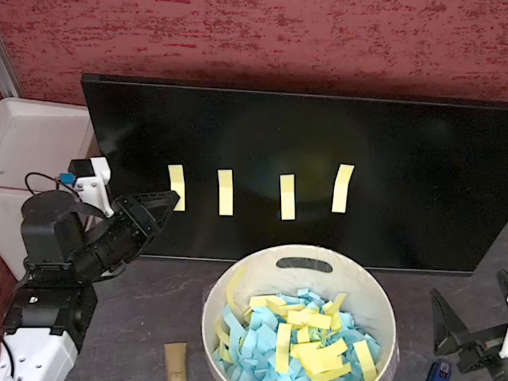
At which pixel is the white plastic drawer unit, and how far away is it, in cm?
(20, 153), 96.6 cm
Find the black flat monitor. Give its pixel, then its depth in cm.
(414, 185), 115.7 cm
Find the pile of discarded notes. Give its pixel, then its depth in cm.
(299, 349), 70.1 cm
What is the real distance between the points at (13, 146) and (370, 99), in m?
0.734
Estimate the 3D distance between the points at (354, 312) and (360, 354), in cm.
8.9
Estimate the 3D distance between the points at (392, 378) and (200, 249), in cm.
57.8
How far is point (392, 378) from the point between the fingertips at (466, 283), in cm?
15.7
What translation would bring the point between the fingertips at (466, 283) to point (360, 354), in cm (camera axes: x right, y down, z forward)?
-11.8, 11.3, 9.6
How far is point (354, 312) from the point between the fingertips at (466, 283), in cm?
21.4
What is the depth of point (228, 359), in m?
0.747
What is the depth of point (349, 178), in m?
0.703
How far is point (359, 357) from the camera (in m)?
0.723
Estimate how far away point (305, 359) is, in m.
0.702
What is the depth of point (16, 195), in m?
0.871
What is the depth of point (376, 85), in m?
1.026
